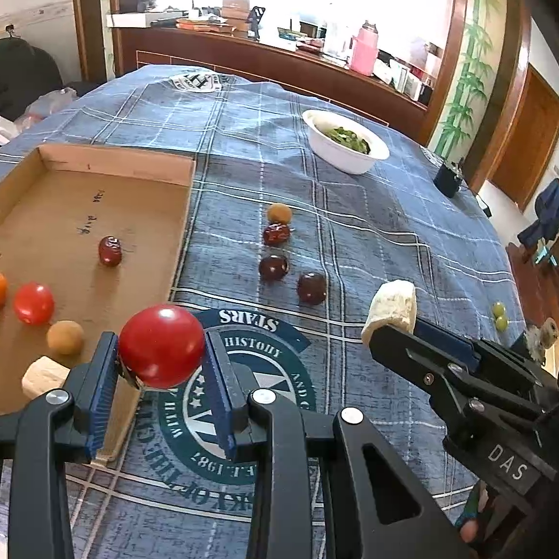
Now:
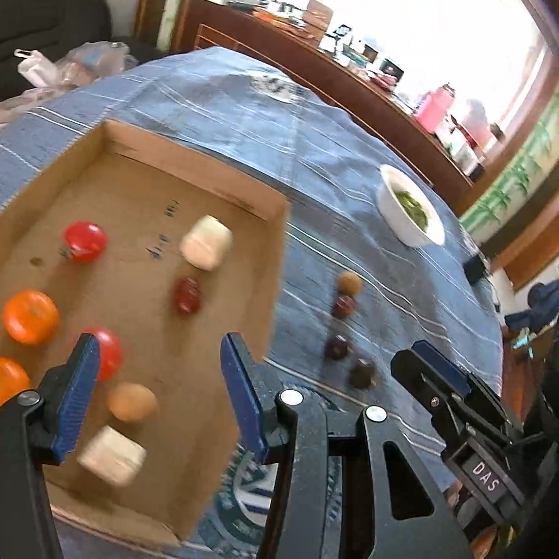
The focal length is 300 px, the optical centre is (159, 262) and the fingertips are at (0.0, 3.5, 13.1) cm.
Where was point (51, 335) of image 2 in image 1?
[4, 298]
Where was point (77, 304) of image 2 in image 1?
[23, 275]
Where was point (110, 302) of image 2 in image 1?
[49, 269]
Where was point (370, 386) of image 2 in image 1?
[324, 300]
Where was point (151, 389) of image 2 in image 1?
[78, 322]
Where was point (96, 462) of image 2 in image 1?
[30, 382]
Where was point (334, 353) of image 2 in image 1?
[270, 272]
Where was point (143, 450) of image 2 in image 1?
[68, 369]
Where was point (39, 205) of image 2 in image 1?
out of view
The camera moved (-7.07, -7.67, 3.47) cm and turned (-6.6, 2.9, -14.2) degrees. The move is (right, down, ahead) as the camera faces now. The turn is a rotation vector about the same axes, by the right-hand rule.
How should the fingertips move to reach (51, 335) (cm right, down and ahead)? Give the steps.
In image 1: (4, 298)
Lens distortion: large, but it mostly cancels out here
With the camera's turn undone = (4, 298) rotated by (6.6, -2.9, 14.2) degrees = (-16, 222)
Parallax in y = 222 - 335 = -113 px
Pixels from centre = 222 - 262 = -40 px
Depth = (focal length * move down - pixels from centre * move ahead) / parallax = (300 * (-7.67) - (-40) * 3.47) / (-113) = (-2301 - (-138.8)) / (-113) = -2162.2 / (-113) = 19.1 cm
Right of the camera: about -7.3 cm
Down from the camera: about 4.9 cm
From the fingertips = (right, down, depth) - fingertips = (-7.3, 4.9, 19.1) - (0.0, 3.5, 13.1) = (-7.3, 1.4, 6.0) cm
Would the fingertips close on that exact spot? no
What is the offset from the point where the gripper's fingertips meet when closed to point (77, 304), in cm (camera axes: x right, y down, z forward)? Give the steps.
In image 1: (23, 275)
Lens distortion: small
With the camera's turn undone = (23, 275) rotated by (6.6, -2.9, 14.2) degrees = (9, 204)
Parallax in y = 204 - 304 = -100 px
Pixels from centre = 204 - 262 = -58 px
Depth = (focal length * move down - pixels from centre * move ahead) / parallax = (300 * (-7.67) - (-58) * 3.47) / (-100) = (-2301 - (-201.26)) / (-100) = -2099.74 / (-100) = 21.0 cm
Right of the camera: about -5.9 cm
Down from the camera: about 3.0 cm
From the fingertips = (right, down, depth) - fingertips = (-5.9, 3.0, 21.0) - (0.0, 3.5, 13.1) = (-5.9, -0.5, 7.9) cm
Would the fingertips close on that exact spot? no
